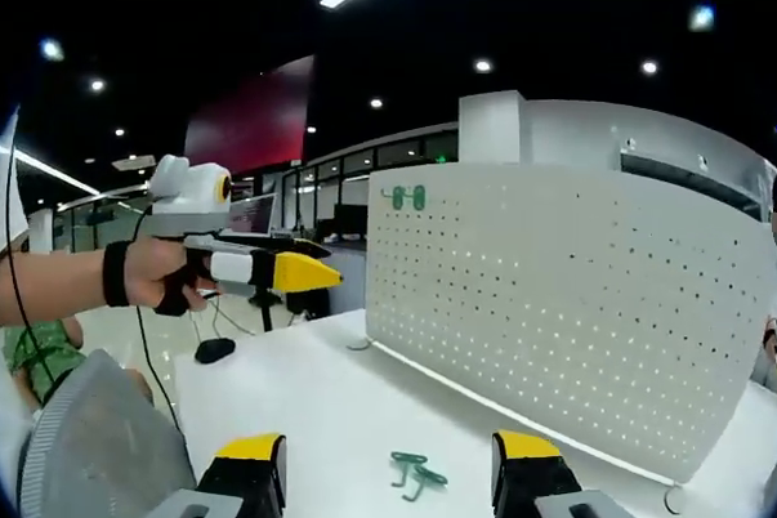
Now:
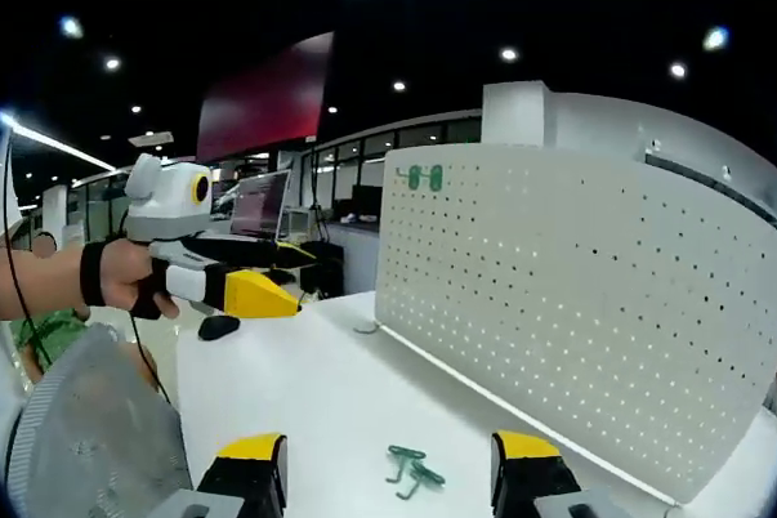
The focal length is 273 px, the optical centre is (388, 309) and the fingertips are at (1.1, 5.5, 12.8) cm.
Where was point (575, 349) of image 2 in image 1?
[560, 350]
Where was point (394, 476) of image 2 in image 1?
[399, 480]
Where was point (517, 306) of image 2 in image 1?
[502, 313]
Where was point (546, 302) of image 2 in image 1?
[530, 308]
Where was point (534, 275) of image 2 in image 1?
[516, 283]
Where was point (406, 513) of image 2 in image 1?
[409, 514]
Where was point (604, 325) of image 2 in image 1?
[586, 324]
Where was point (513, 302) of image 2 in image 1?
[498, 310]
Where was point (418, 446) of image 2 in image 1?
[420, 451]
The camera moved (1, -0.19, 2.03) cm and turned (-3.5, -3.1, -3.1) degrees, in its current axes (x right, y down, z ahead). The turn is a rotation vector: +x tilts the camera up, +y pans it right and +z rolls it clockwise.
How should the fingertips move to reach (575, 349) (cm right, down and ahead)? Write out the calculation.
In image 1: (560, 350)
Lens distortion: too large to triangulate
Depth: about 27.5 cm
Right of the camera: about 22.9 cm
Down from the camera: about 5.0 cm
Offset = (right, down, depth) - fingertips = (22.9, 5.0, 27.5) - (1.1, 5.5, 12.8) = (21.8, -0.5, 14.7) cm
Would the fingertips close on that exact spot? no
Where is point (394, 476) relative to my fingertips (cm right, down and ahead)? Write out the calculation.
In image 1: (399, 480)
Lens distortion: too large to triangulate
Depth: about 26.0 cm
Right of the camera: about 0.7 cm
Down from the camera: about 18.4 cm
Offset = (right, down, depth) - fingertips = (0.7, 18.4, 26.0) - (1.1, 5.5, 12.8) = (-0.4, 12.9, 13.2) cm
Would the fingertips close on that exact spot? no
